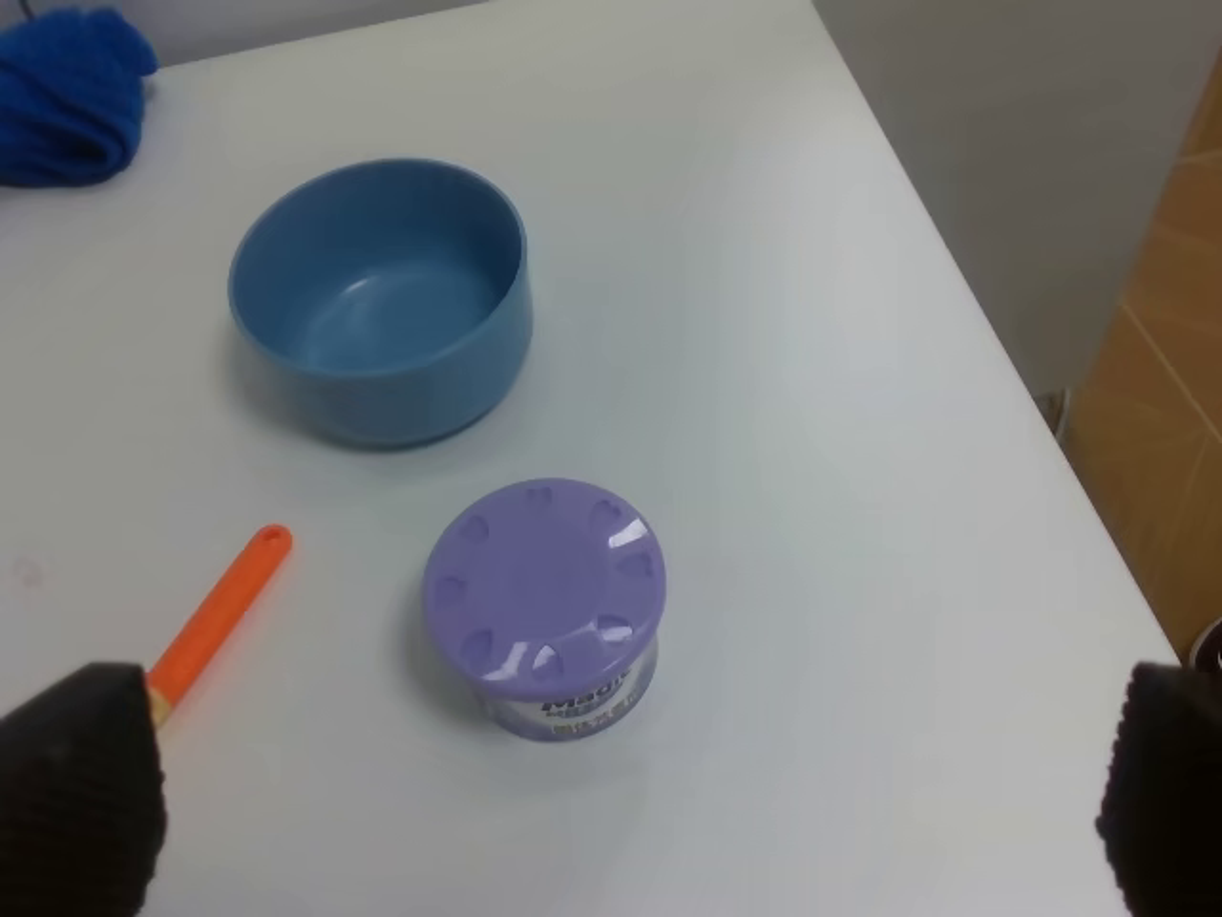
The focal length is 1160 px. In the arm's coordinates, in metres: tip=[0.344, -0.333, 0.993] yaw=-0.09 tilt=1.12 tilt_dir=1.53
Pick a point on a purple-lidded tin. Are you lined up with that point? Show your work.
Purple-lidded tin: pixel (550, 602)
Going straight down, the gripper lands: below the picture
Gap right in the picture ≈ -0.033 m
Gap up in the picture ≈ 0.145 m
Picture right, in the arm's axes = (cos(yaw), sin(yaw)) = (cos(-0.09), sin(-0.09)) = (0.996, -0.090)
Picture up, in the arm's axes = (-sin(yaw), cos(yaw)) = (0.090, 0.996)
Move = gap right × picture right + gap up × picture up = -0.033 × (0.996, -0.090) + 0.145 × (0.090, 0.996) = (-0.020, 0.147) m
New position = tip + move = (0.344, -0.333) + (-0.020, 0.147) = (0.324, -0.186) m
Distance to move = √((-0.020)² + 0.147²) = 0.148 m
Lined up (within 0.02 m)? 0.148 ≥ 0.02, so no
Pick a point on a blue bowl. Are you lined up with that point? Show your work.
Blue bowl: pixel (382, 295)
Going straight down, the gripper lands: below the picture
Gap right in the picture ≈ -0.111 m
Gap up in the picture ≈ 0.326 m
Picture right, in the arm's axes = (cos(yaw), sin(yaw)) = (cos(-0.09), sin(-0.09)) = (0.996, -0.090)
Picture up, in the arm's axes = (-sin(yaw), cos(yaw)) = (0.090, 0.996)
Move = gap right × picture right + gap up × picture up = -0.111 × (0.996, -0.090) + 0.326 × (0.090, 0.996) = (-0.081, 0.335) m
New position = tip + move = (0.344, -0.333) + (-0.081, 0.335) = (0.263, 0.002) m
Distance to move = √((-0.081)² + 0.335²) = 0.345 m
Lined up (within 0.02 m)? 0.345 ≥ 0.02, so no
